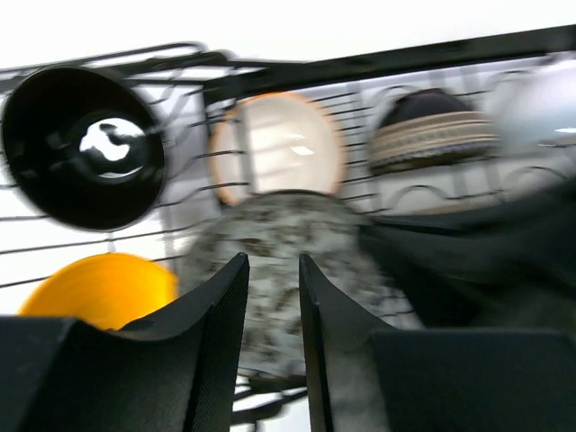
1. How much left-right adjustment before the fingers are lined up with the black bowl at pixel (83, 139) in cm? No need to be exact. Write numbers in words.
Left: fifteen centimetres
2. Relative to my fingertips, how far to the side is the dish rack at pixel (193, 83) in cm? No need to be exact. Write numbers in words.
Left: eight centimetres
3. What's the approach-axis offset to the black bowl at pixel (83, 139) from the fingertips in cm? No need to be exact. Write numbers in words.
Thirteen centimetres
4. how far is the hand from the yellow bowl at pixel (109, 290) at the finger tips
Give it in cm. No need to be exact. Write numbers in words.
Sixteen centimetres
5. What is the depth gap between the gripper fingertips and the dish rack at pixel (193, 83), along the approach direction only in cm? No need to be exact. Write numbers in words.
Twenty centimetres
